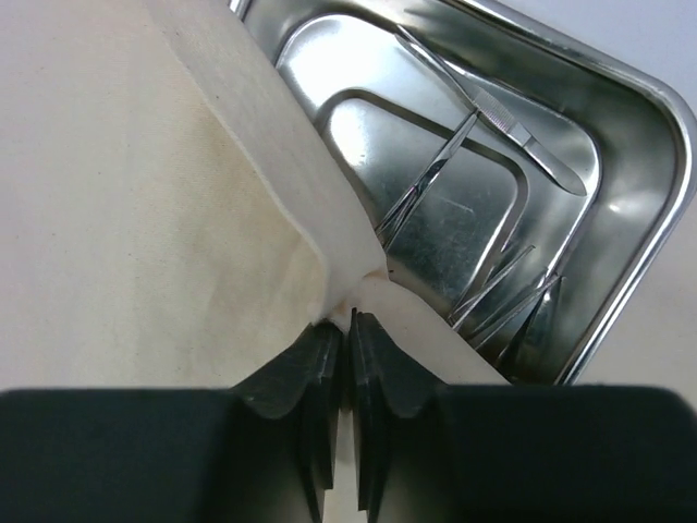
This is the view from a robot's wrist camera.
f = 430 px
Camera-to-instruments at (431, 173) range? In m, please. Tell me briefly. Somewhere near 0.185 m.
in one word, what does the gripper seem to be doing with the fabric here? folding
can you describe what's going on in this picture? a dark two-fingered gripper is pinching a piece of beige cloth. next to it is a shiny metal tray holding some slim metal tools, and part of the cloth overlaps the tray. everything sits on a pale surface.
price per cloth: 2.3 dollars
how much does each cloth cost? each cloth costs 2.3 dollars.
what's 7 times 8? it's 56
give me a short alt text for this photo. a black robot gripper holds beige cloth beside a metal tray of slim metal instruments.
